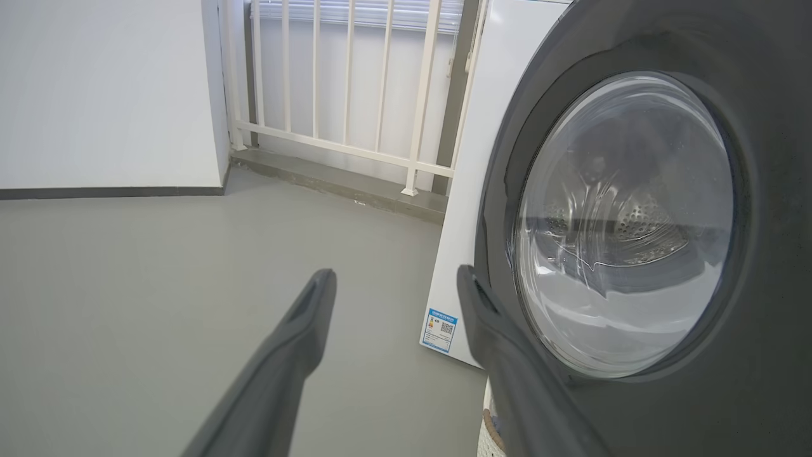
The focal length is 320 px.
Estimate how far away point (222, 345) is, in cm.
66.7
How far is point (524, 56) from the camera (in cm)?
43.3
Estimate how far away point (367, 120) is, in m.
1.41
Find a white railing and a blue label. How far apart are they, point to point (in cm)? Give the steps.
White railing: pixel (380, 94), depth ≈ 132.3 cm
Blue label: pixel (439, 329), depth ≈ 67.0 cm
Gap across the image ≈ 77.4 cm
Depth gap = 132.3 − 67.0 = 65.3 cm
Straight-line distance = √(gap across the image² + depth gap²) = √(77.4² + 65.3²) = 101.3 cm
